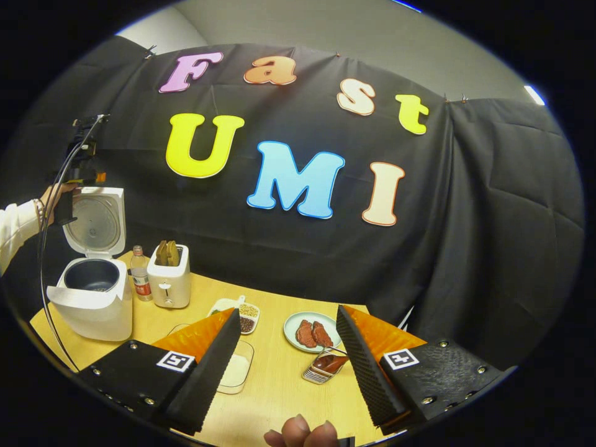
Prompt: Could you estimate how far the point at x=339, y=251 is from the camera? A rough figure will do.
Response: Around 85 cm

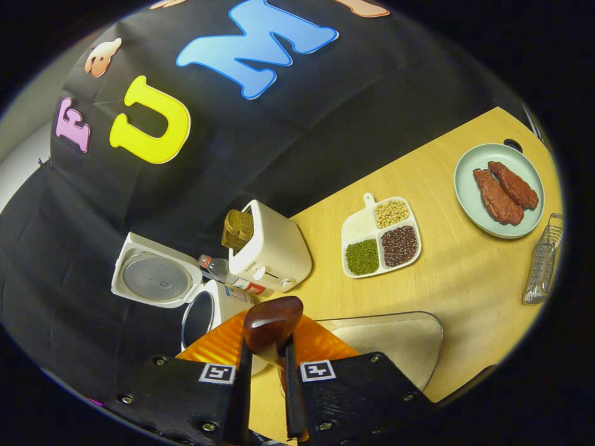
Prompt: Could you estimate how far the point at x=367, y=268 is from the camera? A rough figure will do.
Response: Around 35 cm

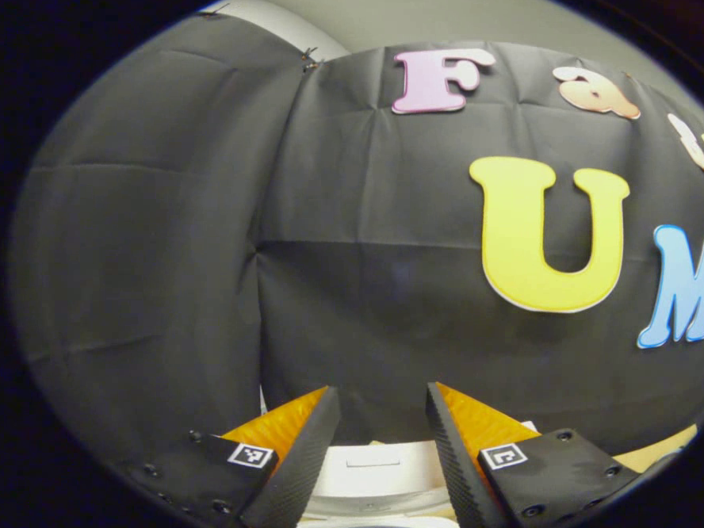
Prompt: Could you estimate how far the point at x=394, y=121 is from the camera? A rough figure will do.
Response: Around 58 cm

